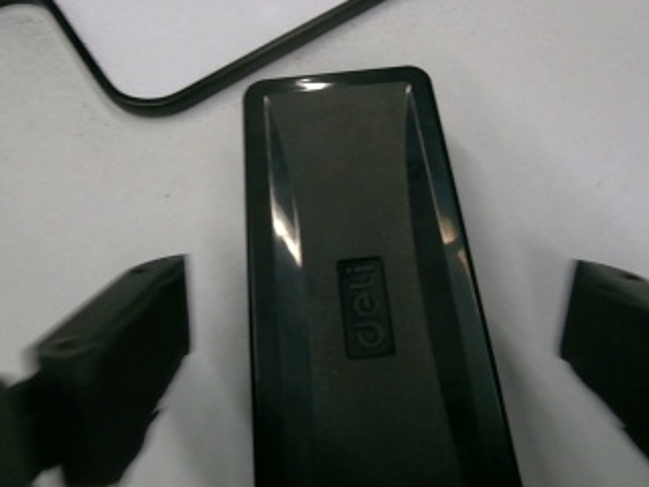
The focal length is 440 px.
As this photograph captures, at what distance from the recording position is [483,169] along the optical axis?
134mm

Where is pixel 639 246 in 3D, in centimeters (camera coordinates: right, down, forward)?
(9.3, 0.1, 12.8)

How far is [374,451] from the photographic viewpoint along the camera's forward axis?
84 mm

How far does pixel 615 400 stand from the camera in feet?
0.243

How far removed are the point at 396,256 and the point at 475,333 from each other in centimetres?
2.3

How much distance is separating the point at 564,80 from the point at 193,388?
0.150 metres

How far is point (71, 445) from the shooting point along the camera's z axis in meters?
0.057

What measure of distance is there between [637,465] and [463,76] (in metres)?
0.121

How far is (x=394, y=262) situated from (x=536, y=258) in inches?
2.04

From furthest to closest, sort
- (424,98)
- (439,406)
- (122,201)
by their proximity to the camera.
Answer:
(122,201) > (424,98) > (439,406)

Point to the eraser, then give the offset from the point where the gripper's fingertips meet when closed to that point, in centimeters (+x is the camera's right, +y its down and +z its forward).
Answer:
(357,283), offset (-0.3, 0.2, -1.7)

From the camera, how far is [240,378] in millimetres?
113

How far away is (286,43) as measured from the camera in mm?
149

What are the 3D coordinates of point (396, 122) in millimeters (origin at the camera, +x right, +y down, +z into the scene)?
(18, -30, 109)

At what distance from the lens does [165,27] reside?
0.153 metres

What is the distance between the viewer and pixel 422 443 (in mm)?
84

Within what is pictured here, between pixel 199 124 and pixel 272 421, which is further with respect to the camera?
pixel 199 124

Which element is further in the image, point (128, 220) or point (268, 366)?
point (128, 220)
